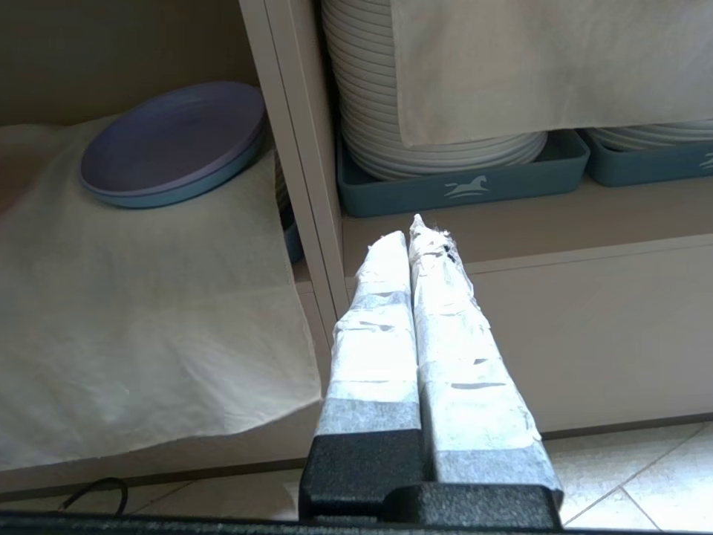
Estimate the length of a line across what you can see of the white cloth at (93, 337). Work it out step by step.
Real size: about 37.3 cm
Endpoints: (65, 128), (109, 454)
Apparent size = sqrt((109 - 65)^2 + (454 - 128)^2) = 329 px
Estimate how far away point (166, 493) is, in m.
0.72
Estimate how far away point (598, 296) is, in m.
0.48
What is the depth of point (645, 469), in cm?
64.4
